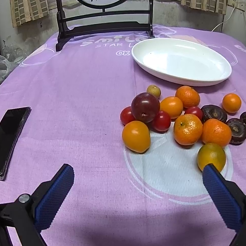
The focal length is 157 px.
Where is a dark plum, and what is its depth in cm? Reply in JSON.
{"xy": [145, 106], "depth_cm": 19.9}
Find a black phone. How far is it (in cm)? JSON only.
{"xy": [4, 143], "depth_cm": 20.2}
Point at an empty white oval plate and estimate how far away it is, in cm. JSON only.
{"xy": [181, 61], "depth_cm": 38.2}
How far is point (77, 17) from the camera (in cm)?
46.1
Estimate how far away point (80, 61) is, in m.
0.388
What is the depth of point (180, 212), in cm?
15.0
